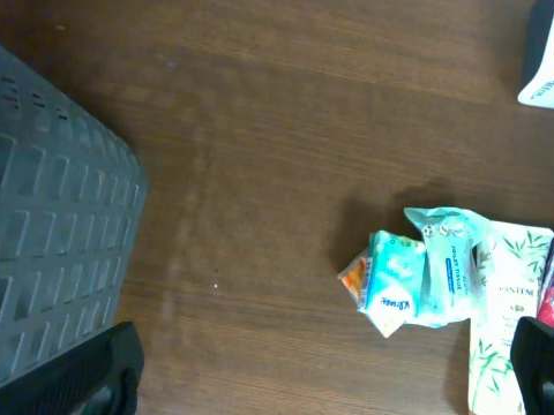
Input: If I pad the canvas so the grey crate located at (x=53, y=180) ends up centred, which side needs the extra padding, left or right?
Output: left
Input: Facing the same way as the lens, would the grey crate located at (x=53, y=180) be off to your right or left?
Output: left
